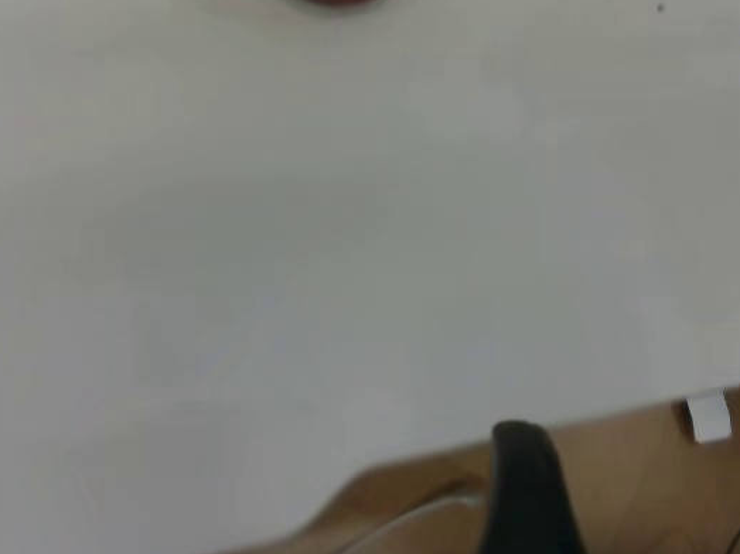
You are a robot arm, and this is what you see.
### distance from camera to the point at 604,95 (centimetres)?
53.7

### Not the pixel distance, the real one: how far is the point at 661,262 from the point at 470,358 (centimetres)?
13.2

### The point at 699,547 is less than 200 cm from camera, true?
yes

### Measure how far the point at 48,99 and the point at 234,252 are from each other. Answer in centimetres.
13.3

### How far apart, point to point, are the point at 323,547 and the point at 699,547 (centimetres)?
58.2

